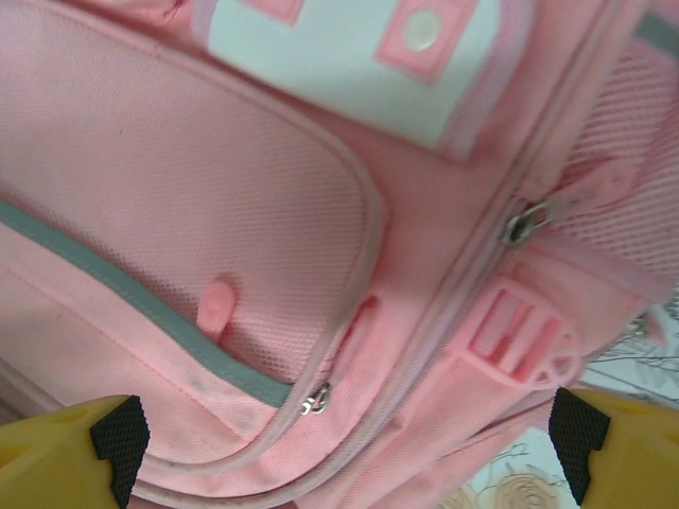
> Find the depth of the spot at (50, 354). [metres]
0.173
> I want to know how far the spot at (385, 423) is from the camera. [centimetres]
15.4
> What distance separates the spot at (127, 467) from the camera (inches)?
3.4
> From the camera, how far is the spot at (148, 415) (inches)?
6.3
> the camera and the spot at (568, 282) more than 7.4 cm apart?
yes
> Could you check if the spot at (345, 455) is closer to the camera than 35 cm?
yes
